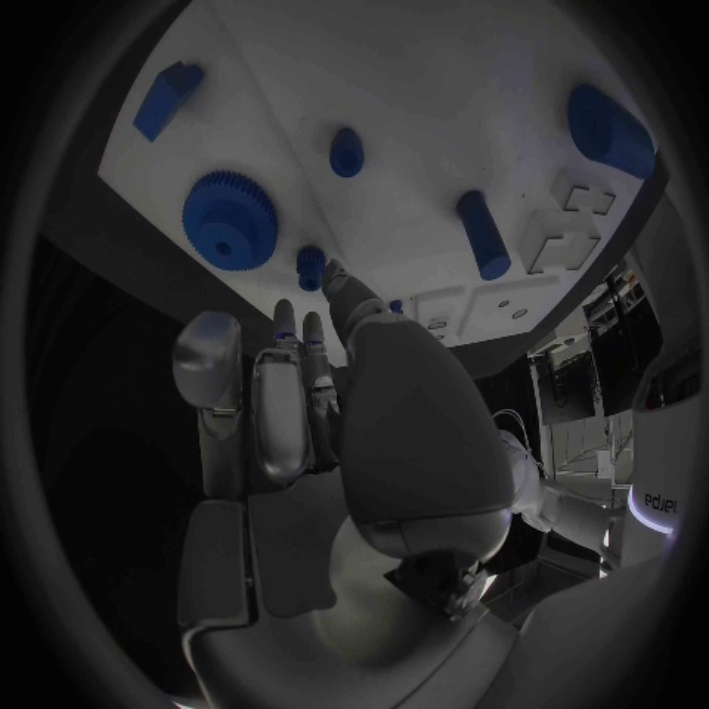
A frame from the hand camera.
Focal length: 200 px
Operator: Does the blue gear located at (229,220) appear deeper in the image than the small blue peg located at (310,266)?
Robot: No
